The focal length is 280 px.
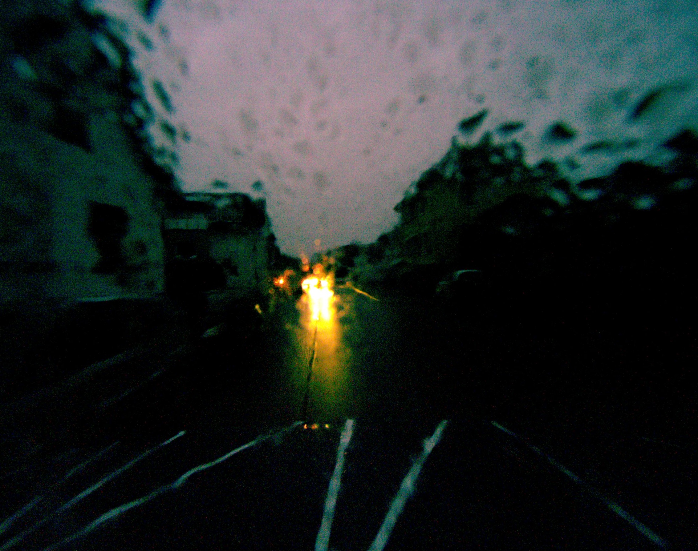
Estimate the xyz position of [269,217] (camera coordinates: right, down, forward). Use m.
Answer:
(-8.97, -6.59, 32.19)

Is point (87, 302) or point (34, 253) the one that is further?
point (87, 302)

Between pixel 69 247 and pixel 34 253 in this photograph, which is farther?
pixel 69 247

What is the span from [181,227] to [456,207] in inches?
869

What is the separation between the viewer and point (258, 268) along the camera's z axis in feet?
86.4

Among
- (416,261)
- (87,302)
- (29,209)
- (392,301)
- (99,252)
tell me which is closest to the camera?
(29,209)

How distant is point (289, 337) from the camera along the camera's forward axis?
8.31 meters

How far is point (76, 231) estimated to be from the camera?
6183mm

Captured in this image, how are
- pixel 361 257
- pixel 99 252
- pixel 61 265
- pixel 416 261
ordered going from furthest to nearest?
pixel 361 257 → pixel 416 261 → pixel 99 252 → pixel 61 265

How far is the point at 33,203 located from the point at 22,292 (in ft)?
5.43

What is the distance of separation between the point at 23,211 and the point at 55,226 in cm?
61

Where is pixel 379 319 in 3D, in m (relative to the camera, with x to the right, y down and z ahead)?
(1.15, 1.60, 10.07)

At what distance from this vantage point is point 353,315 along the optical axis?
1157cm

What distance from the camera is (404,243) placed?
26.6m

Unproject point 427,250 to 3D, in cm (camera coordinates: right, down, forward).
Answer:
(543, -167, 1923)

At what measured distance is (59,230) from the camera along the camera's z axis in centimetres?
577

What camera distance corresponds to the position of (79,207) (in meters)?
6.31

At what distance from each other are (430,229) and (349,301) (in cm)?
716

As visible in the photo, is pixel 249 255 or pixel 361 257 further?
pixel 361 257

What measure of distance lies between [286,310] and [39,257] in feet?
36.1

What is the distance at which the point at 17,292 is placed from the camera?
4.93 meters

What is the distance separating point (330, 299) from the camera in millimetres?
20981

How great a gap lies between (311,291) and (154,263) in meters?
24.2
